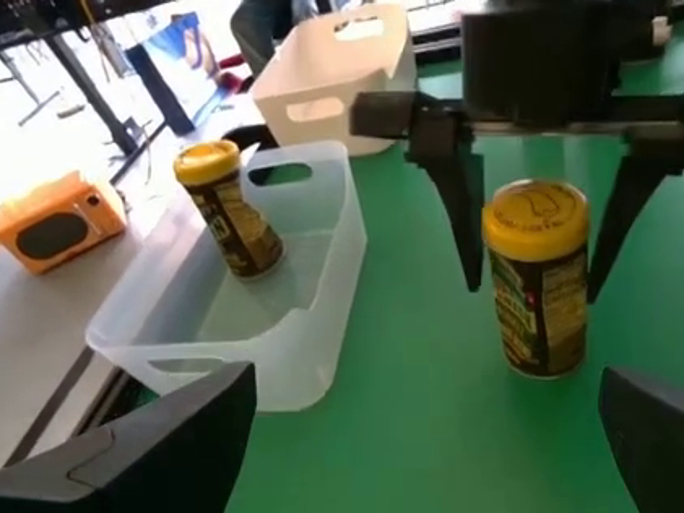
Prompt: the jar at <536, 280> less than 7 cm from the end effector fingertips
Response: No

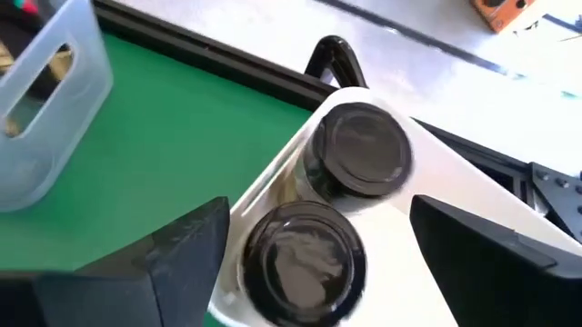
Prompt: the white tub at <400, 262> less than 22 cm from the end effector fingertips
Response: Yes

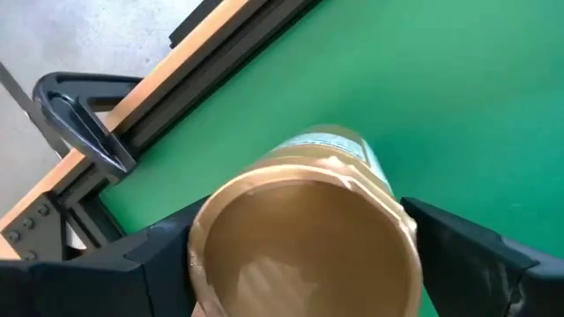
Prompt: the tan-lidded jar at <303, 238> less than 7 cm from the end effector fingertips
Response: Yes

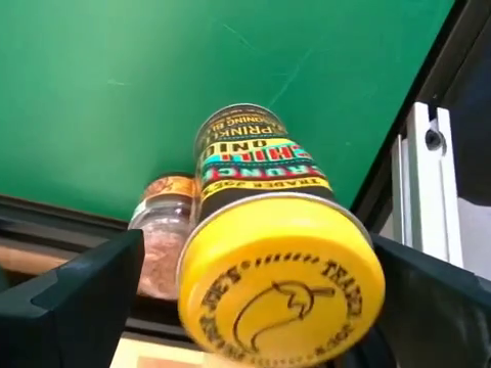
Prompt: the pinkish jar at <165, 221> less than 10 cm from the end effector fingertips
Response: Yes

